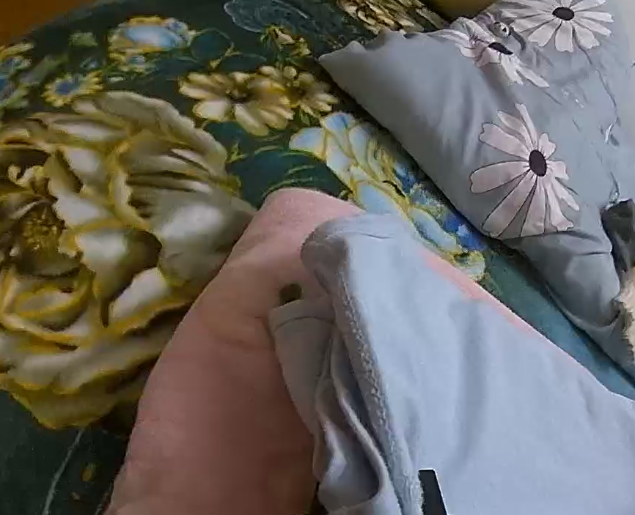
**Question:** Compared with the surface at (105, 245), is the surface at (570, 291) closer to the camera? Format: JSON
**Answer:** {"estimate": false}

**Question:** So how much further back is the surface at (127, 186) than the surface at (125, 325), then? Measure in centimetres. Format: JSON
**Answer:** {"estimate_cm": 4.6}

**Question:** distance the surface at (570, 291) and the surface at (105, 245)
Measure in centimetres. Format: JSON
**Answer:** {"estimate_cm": 39.7}

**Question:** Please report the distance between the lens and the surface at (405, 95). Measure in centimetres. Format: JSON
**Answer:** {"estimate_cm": 39.2}

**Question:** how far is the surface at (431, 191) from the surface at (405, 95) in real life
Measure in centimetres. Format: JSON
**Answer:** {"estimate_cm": 9.4}

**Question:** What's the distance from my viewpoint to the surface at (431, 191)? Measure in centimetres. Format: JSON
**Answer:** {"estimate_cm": 40.6}

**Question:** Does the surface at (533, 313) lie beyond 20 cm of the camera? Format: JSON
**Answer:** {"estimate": true}

